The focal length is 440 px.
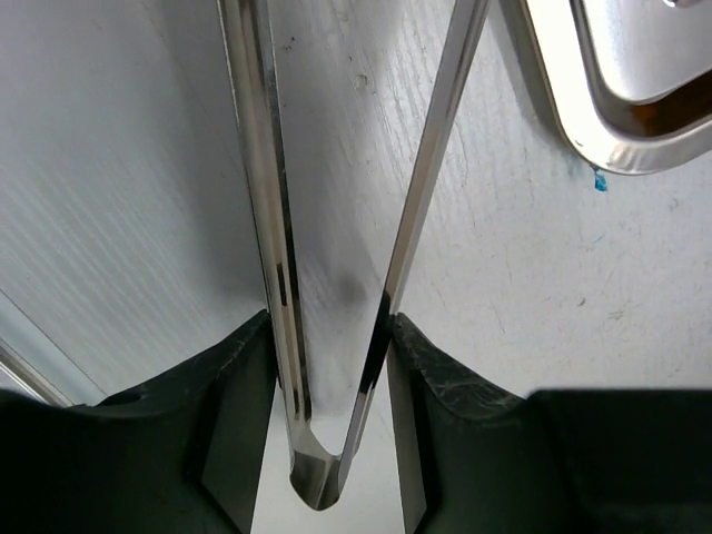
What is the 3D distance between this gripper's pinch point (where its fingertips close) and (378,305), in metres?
0.02

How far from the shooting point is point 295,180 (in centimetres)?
13.6

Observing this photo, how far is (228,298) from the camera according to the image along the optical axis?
0.510 ft

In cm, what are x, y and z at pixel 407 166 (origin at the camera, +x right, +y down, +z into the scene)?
(1.9, -3.3, 13.8)

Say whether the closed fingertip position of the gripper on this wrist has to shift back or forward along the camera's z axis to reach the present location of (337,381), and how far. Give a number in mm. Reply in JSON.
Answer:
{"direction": "forward", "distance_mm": 33}

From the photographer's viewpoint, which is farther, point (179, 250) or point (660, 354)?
point (660, 354)

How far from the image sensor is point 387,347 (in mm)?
162

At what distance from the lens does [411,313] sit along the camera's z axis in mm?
169

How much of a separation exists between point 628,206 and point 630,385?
0.328ft

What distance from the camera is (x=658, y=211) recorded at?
0.522 ft

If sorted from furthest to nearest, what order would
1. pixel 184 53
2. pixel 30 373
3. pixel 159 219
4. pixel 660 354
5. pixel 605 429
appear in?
1. pixel 660 354
2. pixel 30 373
3. pixel 159 219
4. pixel 184 53
5. pixel 605 429

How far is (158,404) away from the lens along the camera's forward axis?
7.1 centimetres

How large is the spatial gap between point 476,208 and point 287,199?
0.06 metres

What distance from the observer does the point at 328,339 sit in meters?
0.17

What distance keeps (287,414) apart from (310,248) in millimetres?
71

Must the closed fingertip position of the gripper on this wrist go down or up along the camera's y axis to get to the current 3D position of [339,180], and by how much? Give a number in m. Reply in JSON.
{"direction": "up", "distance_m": 0.045}

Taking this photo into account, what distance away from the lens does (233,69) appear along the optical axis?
0.11m

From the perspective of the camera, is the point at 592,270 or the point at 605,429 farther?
the point at 592,270

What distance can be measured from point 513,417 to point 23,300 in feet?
0.54

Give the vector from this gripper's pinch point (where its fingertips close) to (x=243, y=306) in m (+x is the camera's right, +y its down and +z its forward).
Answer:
(-0.032, -0.004, 0.008)

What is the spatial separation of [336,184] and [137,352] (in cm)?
9.8

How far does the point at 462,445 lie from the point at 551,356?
156 mm

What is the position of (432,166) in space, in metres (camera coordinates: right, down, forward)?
(0.027, -0.033, 0.139)

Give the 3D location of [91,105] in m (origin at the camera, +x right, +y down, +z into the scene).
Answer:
(-0.070, -0.045, 0.118)

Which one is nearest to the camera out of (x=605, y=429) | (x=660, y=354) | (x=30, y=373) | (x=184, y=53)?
(x=605, y=429)

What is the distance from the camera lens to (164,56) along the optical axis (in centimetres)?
11.4

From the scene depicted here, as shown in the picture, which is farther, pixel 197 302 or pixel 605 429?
pixel 197 302
